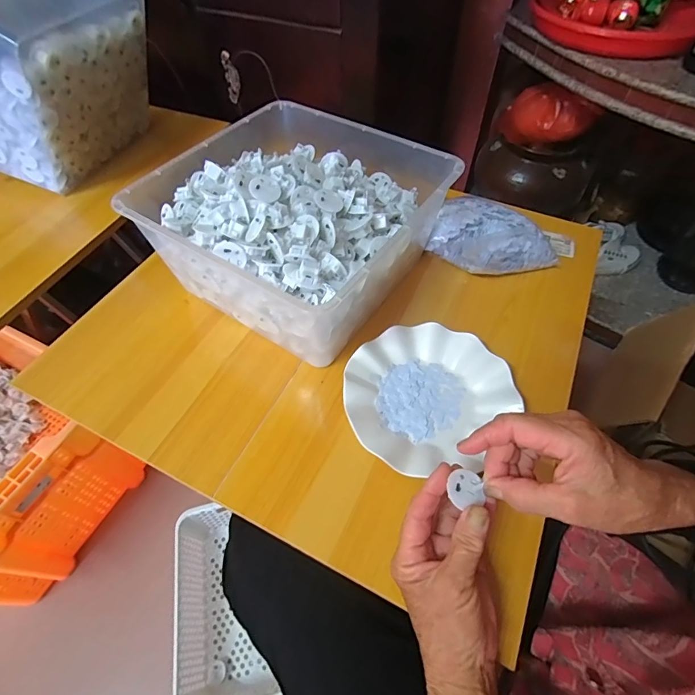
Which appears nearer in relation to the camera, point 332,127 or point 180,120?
point 332,127

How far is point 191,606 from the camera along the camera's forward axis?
73.3 cm

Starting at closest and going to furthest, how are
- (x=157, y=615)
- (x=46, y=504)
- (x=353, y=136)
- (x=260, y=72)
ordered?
1. (x=353, y=136)
2. (x=46, y=504)
3. (x=260, y=72)
4. (x=157, y=615)

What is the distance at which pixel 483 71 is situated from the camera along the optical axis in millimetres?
1077

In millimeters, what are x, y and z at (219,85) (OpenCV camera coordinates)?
(-271, -558, 866)

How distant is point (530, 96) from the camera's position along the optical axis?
1020 mm

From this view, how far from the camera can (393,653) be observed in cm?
35.5

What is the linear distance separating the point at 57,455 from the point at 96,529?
252mm

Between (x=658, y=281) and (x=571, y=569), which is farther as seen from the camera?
(x=658, y=281)

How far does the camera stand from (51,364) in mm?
480

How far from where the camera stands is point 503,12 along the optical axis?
975 millimetres

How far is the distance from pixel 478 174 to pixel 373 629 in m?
1.166

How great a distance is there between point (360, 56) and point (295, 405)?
619 mm

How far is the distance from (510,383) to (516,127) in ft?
2.891

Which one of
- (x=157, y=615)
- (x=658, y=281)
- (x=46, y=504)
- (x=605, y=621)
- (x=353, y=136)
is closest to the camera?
(x=605, y=621)

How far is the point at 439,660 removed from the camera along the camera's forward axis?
0.917 ft

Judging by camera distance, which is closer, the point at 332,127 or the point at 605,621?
the point at 605,621

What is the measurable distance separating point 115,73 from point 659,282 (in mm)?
1393

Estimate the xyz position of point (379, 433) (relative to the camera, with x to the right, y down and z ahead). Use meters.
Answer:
(0.033, 0.089, 0.422)

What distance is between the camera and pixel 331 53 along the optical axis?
2.315 ft

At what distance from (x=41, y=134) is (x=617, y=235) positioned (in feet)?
4.405

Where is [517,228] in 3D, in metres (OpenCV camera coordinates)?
(0.232, -0.163, 0.556)

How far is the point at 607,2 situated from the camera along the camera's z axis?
0.795 m
